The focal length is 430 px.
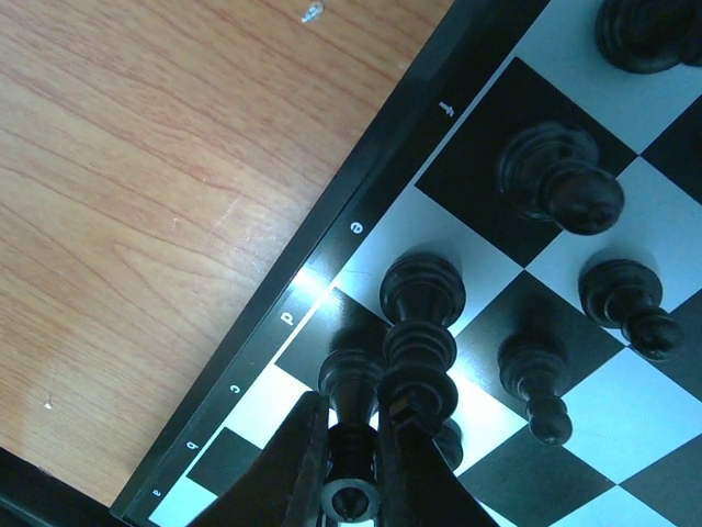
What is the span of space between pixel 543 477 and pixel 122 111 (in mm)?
154

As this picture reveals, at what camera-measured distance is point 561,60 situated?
0.080 m

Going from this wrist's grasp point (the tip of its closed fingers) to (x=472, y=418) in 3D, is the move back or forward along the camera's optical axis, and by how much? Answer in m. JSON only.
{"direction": "forward", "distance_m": 0.020}

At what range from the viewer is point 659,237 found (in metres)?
0.089

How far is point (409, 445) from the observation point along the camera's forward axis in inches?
2.64

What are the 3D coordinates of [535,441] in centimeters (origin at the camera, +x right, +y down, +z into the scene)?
(5.0, 4.8, 11.5)

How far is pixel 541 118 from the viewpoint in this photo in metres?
0.084

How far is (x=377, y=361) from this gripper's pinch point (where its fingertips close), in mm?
17

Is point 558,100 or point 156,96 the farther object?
point 156,96

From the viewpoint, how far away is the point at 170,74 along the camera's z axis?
0.362 feet

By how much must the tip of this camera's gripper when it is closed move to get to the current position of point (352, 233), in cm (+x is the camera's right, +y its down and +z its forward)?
(-0.1, -4.1, 0.5)

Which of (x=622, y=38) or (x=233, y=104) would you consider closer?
(x=622, y=38)

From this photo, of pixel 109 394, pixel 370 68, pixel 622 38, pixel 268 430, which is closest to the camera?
pixel 622 38

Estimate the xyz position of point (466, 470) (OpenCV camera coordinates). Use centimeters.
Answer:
(3.3, 6.0, 12.3)

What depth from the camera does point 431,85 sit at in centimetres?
8.6

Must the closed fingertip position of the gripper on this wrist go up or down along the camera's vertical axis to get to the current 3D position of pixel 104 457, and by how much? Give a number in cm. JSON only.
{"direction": "down", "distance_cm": 4.6}

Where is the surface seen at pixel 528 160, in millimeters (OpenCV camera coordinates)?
(32, -19, 78)

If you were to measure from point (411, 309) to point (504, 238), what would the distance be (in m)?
0.026

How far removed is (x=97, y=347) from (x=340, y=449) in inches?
4.31

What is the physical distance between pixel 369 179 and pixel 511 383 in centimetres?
5.8

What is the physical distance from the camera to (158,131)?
0.117 metres

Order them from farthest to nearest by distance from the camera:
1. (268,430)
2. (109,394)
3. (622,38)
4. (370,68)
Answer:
(109,394) → (268,430) → (370,68) → (622,38)

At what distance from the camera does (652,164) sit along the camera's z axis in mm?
84

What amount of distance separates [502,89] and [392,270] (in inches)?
1.73

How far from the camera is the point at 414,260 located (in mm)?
97

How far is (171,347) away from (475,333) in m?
0.101

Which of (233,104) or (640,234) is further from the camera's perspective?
(233,104)
